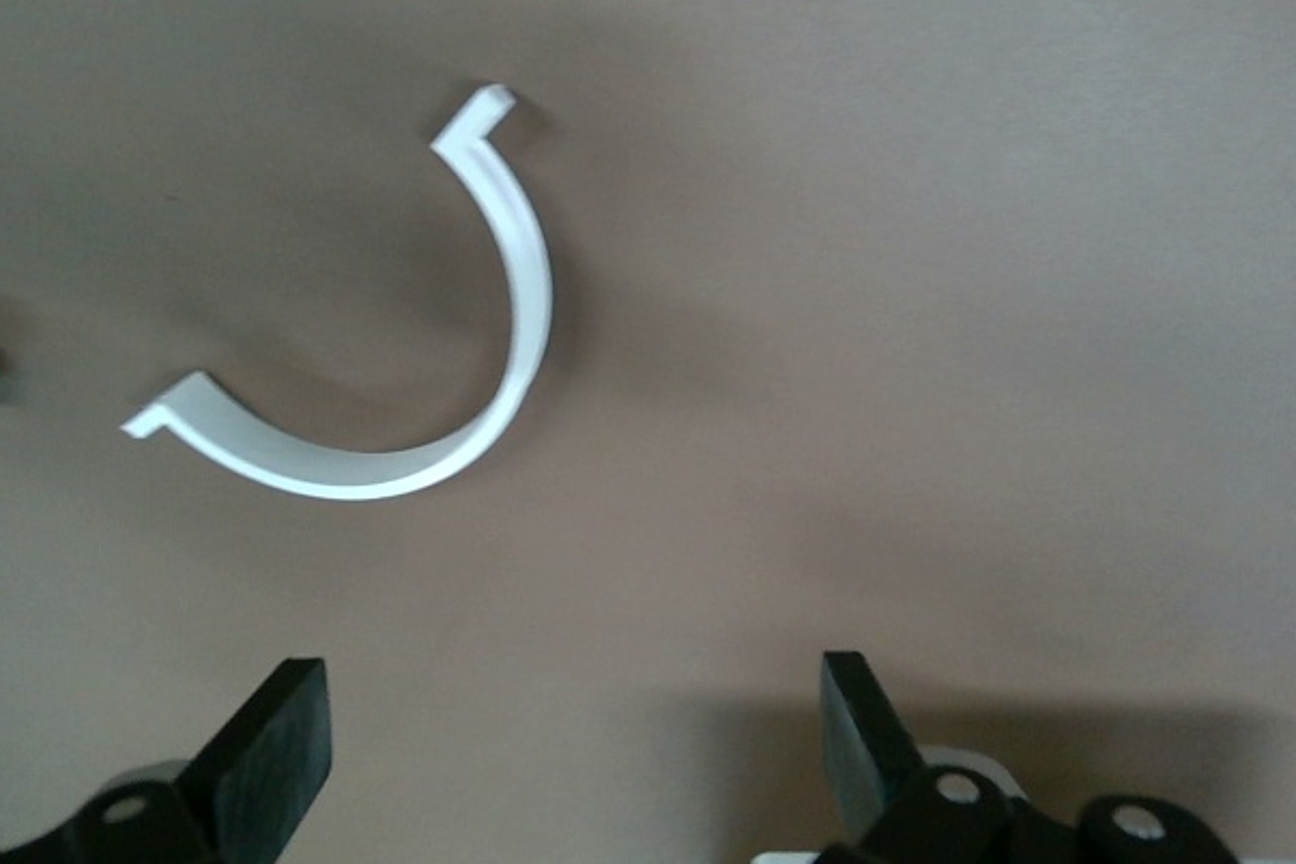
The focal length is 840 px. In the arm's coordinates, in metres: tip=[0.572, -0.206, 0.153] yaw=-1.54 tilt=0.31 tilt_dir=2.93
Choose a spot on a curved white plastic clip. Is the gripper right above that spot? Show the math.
Curved white plastic clip: pixel (415, 469)
Spot straight below the gripper: (636, 360)
Error right in the image ≈ -0.085 m
Error up in the image ≈ -0.041 m
Image right, in the arm's axes = (cos(yaw), sin(yaw)) = (cos(-1.54), sin(-1.54)) = (0.031, -1.000)
Image up, in the arm's axes = (-sin(yaw), cos(yaw)) = (1.000, 0.031)
Move = error right × image right + error up × image up = -0.085 × (0.031, -1.000) + (-0.041) × (1.000, 0.031) = (-0.044, 0.084) m
New position = tip + move = (0.572, -0.206) + (-0.044, 0.084) = (0.528, -0.122) m
Length of the move = √((-0.044)² + 0.084²) = 0.095 m
Lined up (within 0.02 m)? 0.095 ≥ 0.02, so no
